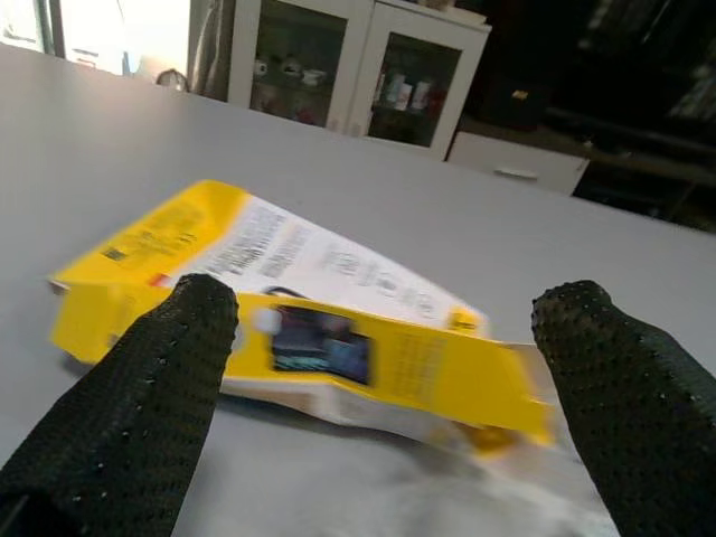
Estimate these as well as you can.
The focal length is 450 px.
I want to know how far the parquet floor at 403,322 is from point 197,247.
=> I can't find the parquet floor in this picture.
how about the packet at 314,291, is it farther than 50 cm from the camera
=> no
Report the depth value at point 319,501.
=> about 16.4 cm
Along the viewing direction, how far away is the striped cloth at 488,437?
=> This photo doesn't show any striped cloth.
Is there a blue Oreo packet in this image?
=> no
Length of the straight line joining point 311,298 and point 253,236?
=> about 4.9 cm
